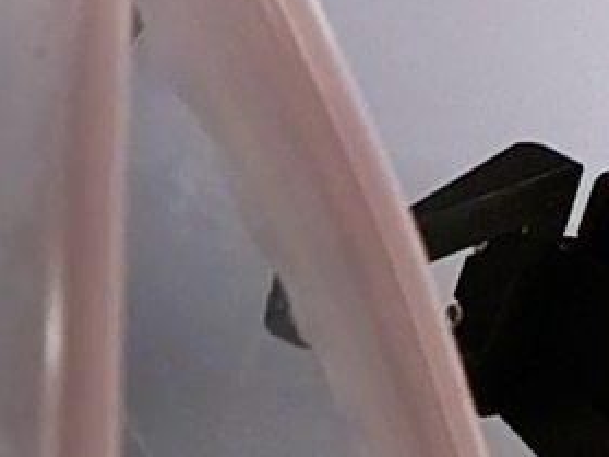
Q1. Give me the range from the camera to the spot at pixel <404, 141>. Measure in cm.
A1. 58.0

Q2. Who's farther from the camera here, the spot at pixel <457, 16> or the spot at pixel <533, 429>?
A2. spot at pixel <457, 16>

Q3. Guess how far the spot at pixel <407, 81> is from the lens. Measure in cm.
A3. 58.3

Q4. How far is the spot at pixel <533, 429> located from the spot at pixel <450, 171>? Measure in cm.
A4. 40.9

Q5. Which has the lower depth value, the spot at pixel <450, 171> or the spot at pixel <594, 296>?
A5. spot at pixel <594, 296>

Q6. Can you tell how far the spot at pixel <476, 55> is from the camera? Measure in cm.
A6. 56.5

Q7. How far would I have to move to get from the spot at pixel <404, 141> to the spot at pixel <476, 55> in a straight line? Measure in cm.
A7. 8.8

